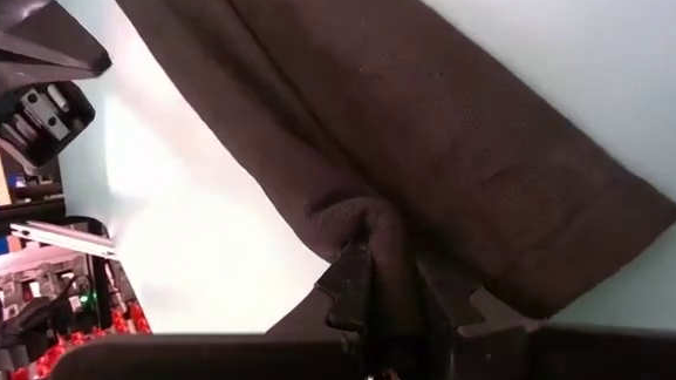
Input: Along the viewing direction, how far away is the point at 667,258?
A. 0.08 metres
B. 0.04 metres
Output: A
Input: What is the distance between the point at 626,258 and the point at 309,365, measured point to point?
A. 0.17 metres
B. 0.08 metres
Output: B
Input: what depth is the point at 301,196 at
A. 0.13 metres
B. 0.06 metres
Output: A
Input: Q: distance between the point at 301,196 and the point at 31,70?
A. 0.37 metres
B. 0.17 metres
Output: B
Input: Need depth of the point at 626,258 from the camera.
A. 0.37 metres
B. 0.04 metres
C. 0.17 metres
D. 0.08 metres
Output: D
Input: I'm trying to tell which is farther from the camera, the point at 31,70 or the point at 490,153.
A. the point at 31,70
B. the point at 490,153
Output: A
Input: between the point at 309,365 and the point at 182,0 which is further from camera
A. the point at 182,0
B. the point at 309,365
Output: A
